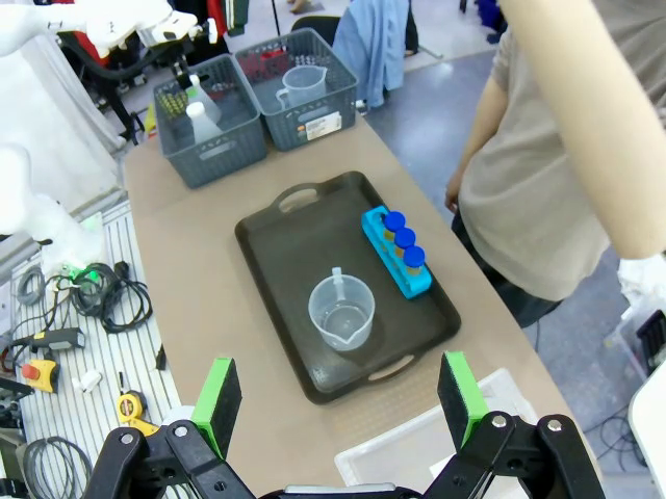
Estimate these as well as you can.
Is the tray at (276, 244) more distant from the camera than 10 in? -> yes
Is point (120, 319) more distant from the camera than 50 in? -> no
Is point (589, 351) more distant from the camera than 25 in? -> yes
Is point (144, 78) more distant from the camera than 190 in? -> no
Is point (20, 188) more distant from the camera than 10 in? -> yes
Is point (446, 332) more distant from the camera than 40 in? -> no
